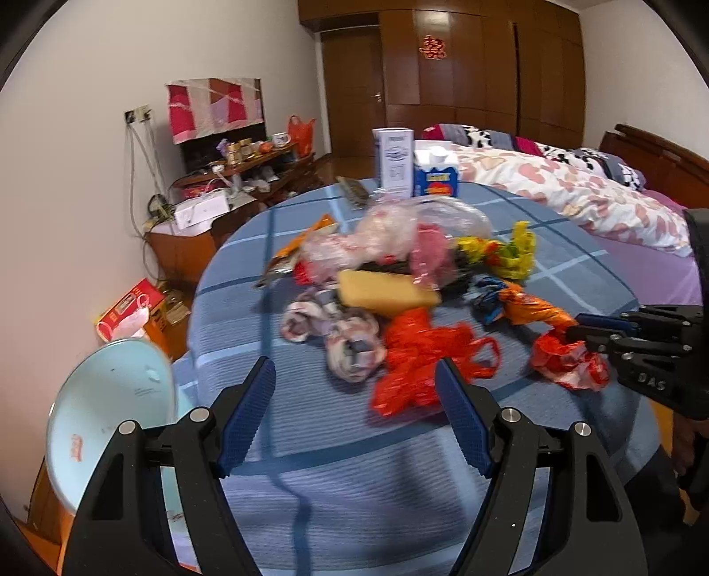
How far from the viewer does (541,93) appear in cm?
203.9

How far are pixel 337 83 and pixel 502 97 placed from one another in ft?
7.417

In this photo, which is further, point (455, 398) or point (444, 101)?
point (444, 101)

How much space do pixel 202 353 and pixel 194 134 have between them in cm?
146.9

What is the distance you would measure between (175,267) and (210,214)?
16.80 inches

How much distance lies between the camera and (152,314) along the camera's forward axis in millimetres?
932

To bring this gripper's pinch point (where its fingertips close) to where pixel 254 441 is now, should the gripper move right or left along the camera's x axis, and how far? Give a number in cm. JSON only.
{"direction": "left", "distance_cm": 6.1}

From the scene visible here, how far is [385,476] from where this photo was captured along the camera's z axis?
12.4 cm

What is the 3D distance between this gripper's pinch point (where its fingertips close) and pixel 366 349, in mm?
42

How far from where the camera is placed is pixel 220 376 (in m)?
0.186

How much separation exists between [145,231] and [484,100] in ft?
11.508

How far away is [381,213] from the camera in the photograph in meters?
0.224

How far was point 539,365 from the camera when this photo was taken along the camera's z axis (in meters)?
0.164

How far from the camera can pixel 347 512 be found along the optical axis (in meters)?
0.113

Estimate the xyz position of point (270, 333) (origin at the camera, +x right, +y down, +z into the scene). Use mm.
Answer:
(-71, 35, 221)

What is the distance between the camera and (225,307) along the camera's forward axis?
25.3 centimetres

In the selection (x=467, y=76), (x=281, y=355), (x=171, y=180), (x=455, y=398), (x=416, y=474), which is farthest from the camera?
(x=467, y=76)

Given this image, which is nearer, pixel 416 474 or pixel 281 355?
pixel 416 474

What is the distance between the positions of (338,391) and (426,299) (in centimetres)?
10.4

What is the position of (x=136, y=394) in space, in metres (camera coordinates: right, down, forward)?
(-0.299, 0.140, 0.265)

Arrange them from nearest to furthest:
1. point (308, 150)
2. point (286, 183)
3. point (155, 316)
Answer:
point (155, 316) < point (286, 183) < point (308, 150)

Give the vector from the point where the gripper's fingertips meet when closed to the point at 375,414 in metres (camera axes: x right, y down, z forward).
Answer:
(0.013, 0.041, 0.027)

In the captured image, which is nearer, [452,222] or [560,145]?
[452,222]

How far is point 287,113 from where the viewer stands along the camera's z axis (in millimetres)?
2465

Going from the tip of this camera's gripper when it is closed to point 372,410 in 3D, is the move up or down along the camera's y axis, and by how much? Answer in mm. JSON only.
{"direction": "down", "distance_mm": 40}

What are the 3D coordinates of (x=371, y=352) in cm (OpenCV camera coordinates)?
(1.0, 3.7, 16.6)

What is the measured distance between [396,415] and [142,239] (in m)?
1.509
